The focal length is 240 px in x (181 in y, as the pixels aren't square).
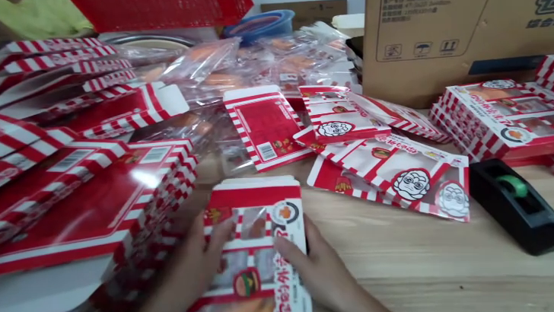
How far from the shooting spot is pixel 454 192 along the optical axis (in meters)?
0.352

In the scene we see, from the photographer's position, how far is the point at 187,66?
0.562 m

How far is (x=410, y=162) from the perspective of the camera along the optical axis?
38.1cm

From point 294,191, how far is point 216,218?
0.369 ft

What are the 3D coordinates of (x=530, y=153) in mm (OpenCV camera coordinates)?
(382, 1, 319)

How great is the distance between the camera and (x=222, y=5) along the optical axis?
2.049 feet

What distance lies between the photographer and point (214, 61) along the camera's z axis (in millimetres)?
546

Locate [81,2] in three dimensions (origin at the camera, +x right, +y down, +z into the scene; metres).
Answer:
(-0.551, -0.570, 0.642)

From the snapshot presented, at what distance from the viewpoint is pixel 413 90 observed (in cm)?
48.4

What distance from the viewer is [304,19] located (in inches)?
63.10

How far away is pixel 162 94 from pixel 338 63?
0.486 metres

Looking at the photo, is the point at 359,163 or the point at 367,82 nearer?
the point at 359,163

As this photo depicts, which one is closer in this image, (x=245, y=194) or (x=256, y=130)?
(x=245, y=194)

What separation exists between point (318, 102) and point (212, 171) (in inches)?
11.28

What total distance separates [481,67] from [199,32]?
845 millimetres

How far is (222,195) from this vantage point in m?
0.391

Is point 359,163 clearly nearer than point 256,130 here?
Yes

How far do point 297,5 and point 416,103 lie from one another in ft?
5.484

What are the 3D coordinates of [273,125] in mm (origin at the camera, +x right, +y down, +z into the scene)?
(-7, -82, 484)

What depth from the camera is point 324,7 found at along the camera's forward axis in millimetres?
1474

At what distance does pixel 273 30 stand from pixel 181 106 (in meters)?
0.563
